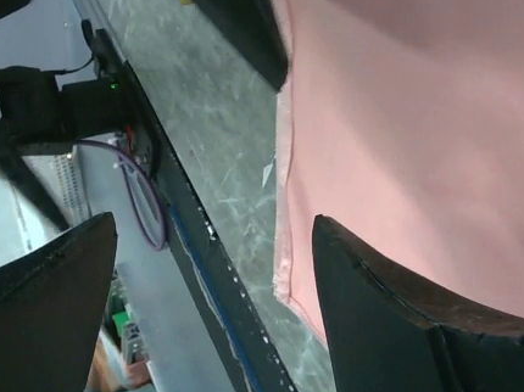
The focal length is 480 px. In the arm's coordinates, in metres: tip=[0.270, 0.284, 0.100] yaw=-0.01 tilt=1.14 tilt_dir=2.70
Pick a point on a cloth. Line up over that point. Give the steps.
Cloth: pixel (442, 126)
Where the gripper would land: (424, 166)
Error right in the picture ≈ 0.005 m
Error up in the picture ≈ 0.018 m
Picture right, in the arm's axes = (cos(yaw), sin(yaw)) = (cos(-0.01), sin(-0.01)) = (1.000, -0.010)
Picture up, in the arm's axes = (-sin(yaw), cos(yaw)) = (0.010, 1.000)
Move = error right * picture right + error up * picture up = 0.005 * (1.000, -0.010) + 0.018 * (0.010, 1.000) = (0.005, 0.018) m
Goal = tip + move = (0.270, 0.284) + (0.005, 0.018) = (0.275, 0.302) m
Length of the move = sqrt(0.005^2 + 0.018^2) = 0.019 m
Already lined up (within 0.02 m)? 0.019 < 0.02, so yes
